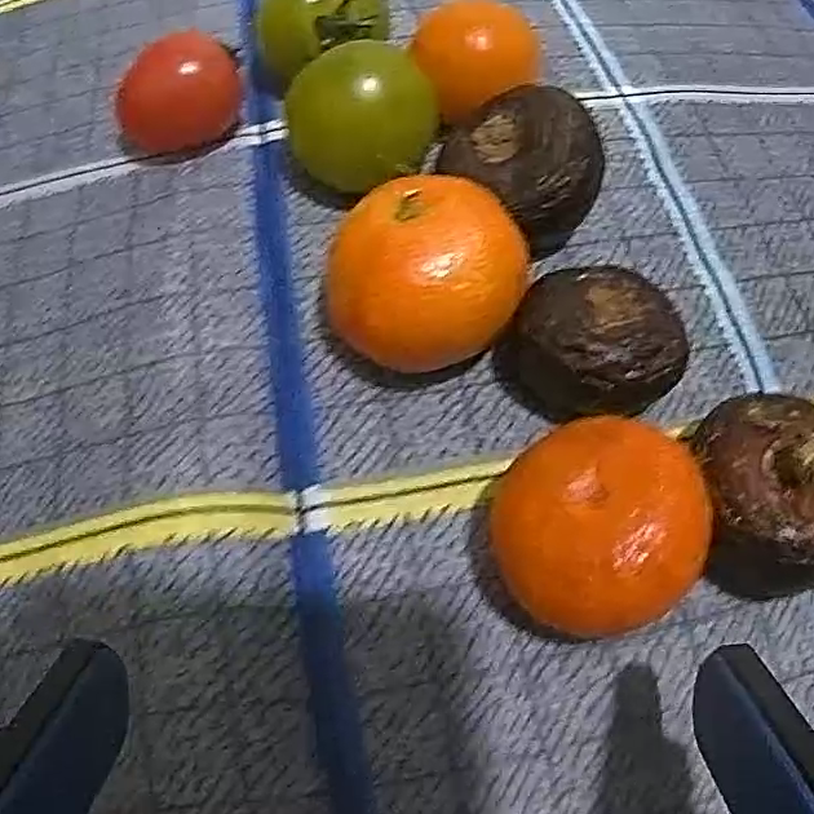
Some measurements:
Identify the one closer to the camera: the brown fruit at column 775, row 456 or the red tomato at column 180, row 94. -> Should be the brown fruit.
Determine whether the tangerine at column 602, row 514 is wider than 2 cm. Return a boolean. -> true
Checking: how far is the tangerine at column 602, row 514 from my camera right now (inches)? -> Roughly 4.8 in.
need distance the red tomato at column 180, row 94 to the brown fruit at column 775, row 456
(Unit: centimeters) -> It's about 15.9 cm.
